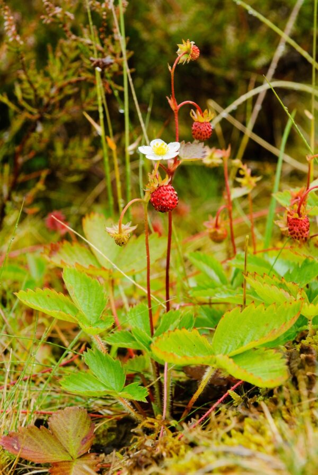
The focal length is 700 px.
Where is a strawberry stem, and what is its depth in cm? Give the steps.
Pixel: (229, 204)
Edge pixels: (224, 157), (235, 255)
Size in pixels = √((235 - 224)² + (255 - 157)²) = 99 px
Physical size ≈ 4.4 cm
Depth = focal length · physical size / size in pixels = 700 · 4.4 / 99 = 31.1 cm
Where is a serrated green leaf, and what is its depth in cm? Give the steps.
Pixel: (253, 327)
Edge pixels: (211, 343), (300, 308)
Size in pixels = √((300 - 211)² + (343 - 308)²) = 96 px
Physical size ≈ 3.2 cm
Depth = focal length · physical size / size in pixels = 700 · 3.2 / 96 = 23.3 cm
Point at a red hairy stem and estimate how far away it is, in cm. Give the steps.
Pixel: (148, 271)
Edge pixels: (145, 203), (151, 335)
Size in pixels = √((151 - 145)² + (335 - 203)²) = 132 px
Physical size ≈ 4.8 cm
Depth = focal length · physical size / size in pixels = 700 · 4.8 / 132 = 25.5 cm
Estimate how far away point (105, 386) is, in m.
0.240
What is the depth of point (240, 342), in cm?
23.1
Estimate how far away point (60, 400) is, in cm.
28.9
